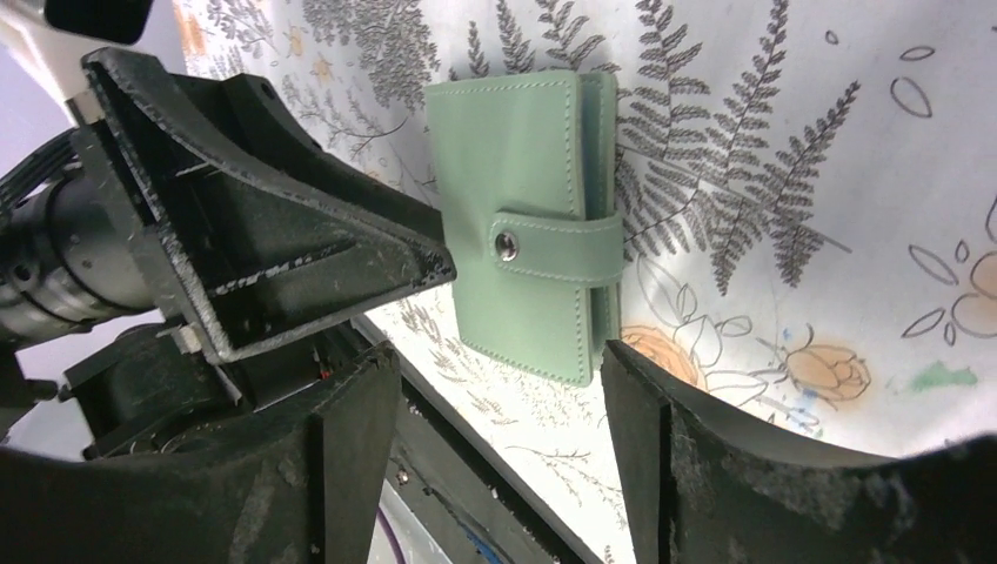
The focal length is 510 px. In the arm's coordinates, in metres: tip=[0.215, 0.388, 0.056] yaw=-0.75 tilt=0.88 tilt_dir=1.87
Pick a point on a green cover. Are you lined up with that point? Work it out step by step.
Green cover: pixel (524, 126)
Where the gripper would land if lowered straight down: (564, 315)
Gap right in the image ~ -0.020 m
Gap up in the image ~ 0.058 m
Image right, in the arm's axes = (cos(yaw), sin(yaw)) = (cos(-0.75), sin(-0.75)) = (0.732, -0.682)
Image up, in the arm's axes = (-sin(yaw), cos(yaw)) = (0.682, 0.732)
Move = gap right * image right + gap up * image up = -0.020 * (0.732, -0.682) + 0.058 * (0.682, 0.732) = (0.025, 0.056) m
Target = tip + move = (0.215, 0.388) + (0.025, 0.056) = (0.240, 0.444) m
Distance to move = sqrt(0.025**2 + 0.056**2) = 0.061 m
Lined up (within 0.02 m)? 0.061 >= 0.02, so no
